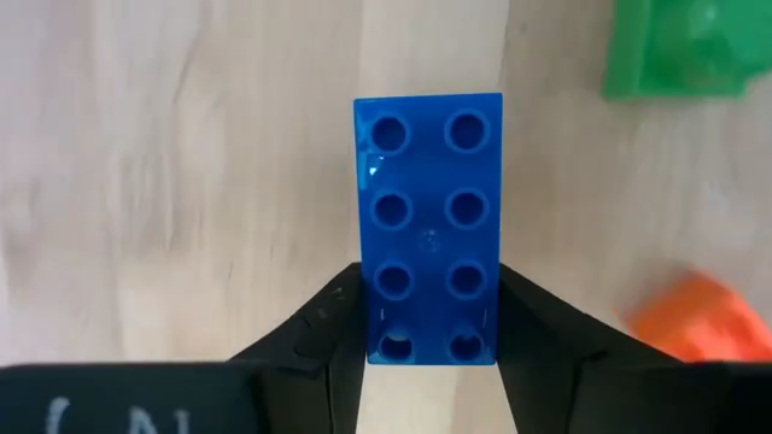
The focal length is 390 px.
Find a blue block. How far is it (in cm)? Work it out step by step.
Location: (427, 136)
Edges: (427, 97), (427, 363)
Span in pixels = 363 − 97 = 266 px
Actual span ≈ 6.3 cm
Depth = focal length × actual span ÷ span in pixels = 390 × 6.3 ÷ 266 = 9.2 cm
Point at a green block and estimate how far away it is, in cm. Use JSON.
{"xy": [690, 47], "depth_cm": 9.3}
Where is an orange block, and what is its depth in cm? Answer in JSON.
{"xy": [697, 323], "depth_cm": 11.9}
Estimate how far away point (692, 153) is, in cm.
12.2
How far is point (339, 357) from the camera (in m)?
0.068
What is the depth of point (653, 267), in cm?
13.2
